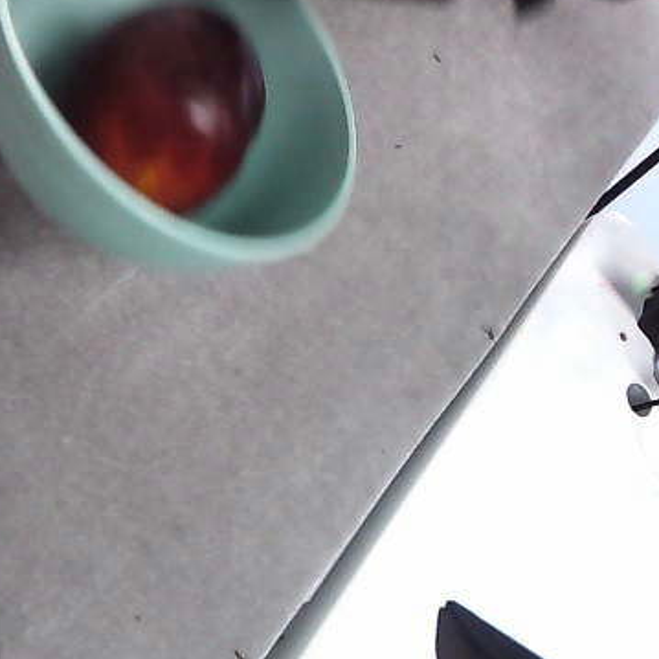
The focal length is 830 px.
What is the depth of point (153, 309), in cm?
34.0
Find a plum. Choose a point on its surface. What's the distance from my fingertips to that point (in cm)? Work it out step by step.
Where the fingertips would meet: pixel (225, 628), depth ~ 12.3 cm
Plum: pixel (169, 101), depth ~ 26.1 cm
Forward = object depth - fingertip depth = 26.1 - 12.3 = 13.8 cm
Right of the fingertips ~ -1.6 cm
Down from the fingertips ~ -13.2 cm
Distance = sqrt(forward**2 + right**2 + down**2) = sqrt(13.8**2 + (-1.6)**2 + (-13.2)**2) = 19.2 cm
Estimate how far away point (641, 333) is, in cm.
49.0
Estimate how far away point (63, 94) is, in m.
0.285
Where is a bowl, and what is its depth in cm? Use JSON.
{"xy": [307, 162], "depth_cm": 29.9}
